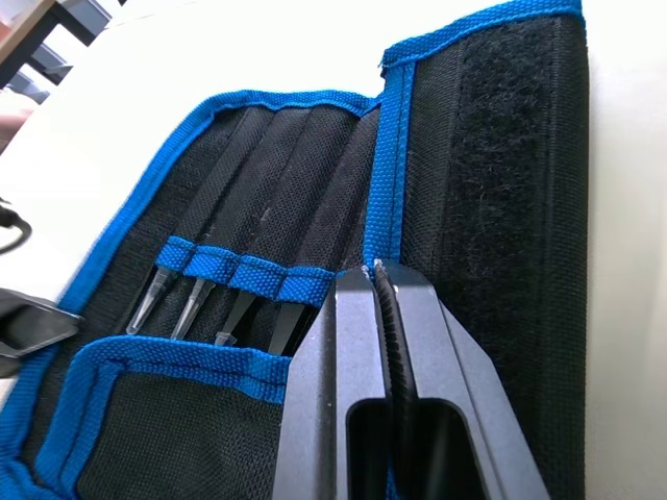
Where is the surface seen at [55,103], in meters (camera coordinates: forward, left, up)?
(0.427, 0.292, 0.152)

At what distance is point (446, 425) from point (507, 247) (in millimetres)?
50

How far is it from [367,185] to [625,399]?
8.2 centimetres

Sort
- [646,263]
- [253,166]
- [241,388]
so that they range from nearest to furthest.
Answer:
[646,263] < [241,388] < [253,166]

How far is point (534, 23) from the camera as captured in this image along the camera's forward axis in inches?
4.54

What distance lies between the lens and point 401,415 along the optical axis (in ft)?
0.200

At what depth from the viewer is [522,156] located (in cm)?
10.2

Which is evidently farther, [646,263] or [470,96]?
[470,96]

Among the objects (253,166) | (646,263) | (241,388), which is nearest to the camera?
(646,263)

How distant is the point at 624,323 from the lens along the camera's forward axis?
0.275 ft

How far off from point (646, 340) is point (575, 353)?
0.014m

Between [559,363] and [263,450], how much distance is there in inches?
2.76

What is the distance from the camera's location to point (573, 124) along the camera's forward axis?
4.02 inches

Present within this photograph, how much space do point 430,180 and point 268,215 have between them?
0.186 ft

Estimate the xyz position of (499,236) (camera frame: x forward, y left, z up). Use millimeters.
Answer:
(96, -39, 2)

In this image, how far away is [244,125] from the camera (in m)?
0.169

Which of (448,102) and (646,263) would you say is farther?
(448,102)

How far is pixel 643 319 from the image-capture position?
83 mm

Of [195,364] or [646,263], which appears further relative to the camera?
[195,364]

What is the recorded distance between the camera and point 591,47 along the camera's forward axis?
11.9cm

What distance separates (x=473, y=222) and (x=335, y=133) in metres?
0.068

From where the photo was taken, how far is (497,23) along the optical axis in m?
0.118

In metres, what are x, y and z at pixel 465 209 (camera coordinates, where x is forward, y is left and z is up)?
(0.101, -0.033, 0.009)
